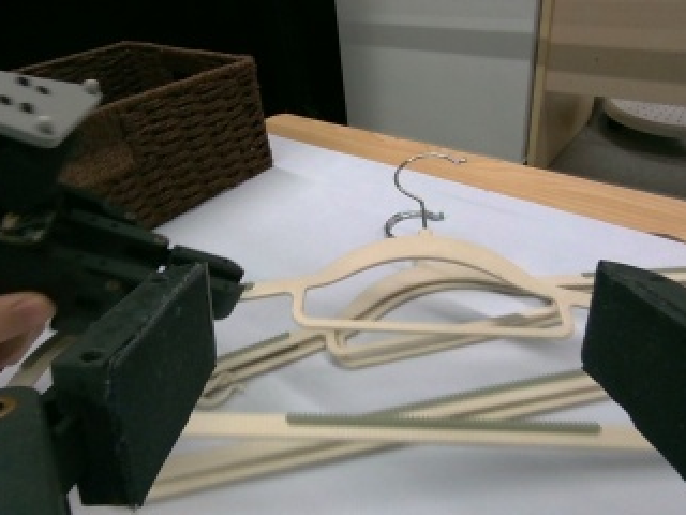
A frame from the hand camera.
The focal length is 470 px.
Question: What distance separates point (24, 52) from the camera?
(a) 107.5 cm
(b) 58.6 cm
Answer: (a) 107.5 cm

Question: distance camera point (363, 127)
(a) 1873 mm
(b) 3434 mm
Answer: (a) 1873 mm

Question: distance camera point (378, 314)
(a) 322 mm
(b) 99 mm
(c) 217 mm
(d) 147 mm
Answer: (a) 322 mm

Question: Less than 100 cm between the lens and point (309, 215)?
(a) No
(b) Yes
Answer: (b) Yes

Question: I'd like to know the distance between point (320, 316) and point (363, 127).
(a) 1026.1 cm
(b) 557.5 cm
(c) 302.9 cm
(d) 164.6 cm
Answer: (d) 164.6 cm

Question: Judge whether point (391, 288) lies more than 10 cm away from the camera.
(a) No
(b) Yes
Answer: (b) Yes

